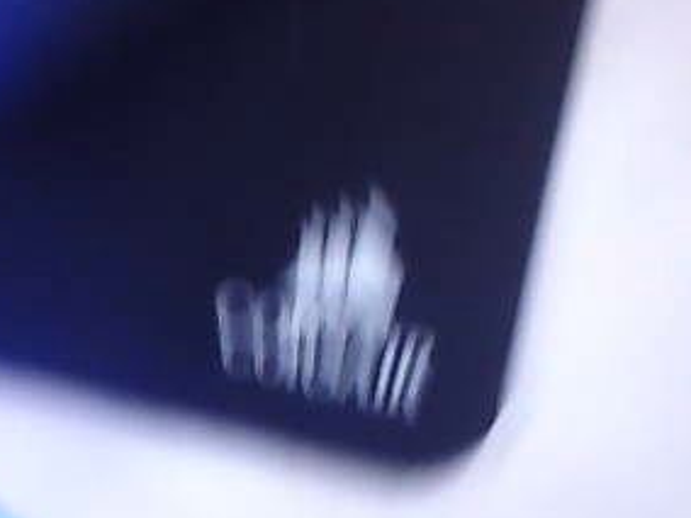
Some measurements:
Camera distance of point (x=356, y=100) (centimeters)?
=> 16.3
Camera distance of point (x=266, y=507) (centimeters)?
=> 15.7
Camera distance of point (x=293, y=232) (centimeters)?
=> 16.0
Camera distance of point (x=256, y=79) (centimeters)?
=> 16.3
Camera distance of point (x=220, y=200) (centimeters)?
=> 16.1
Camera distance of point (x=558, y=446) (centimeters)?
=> 16.0
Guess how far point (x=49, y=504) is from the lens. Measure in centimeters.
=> 15.7
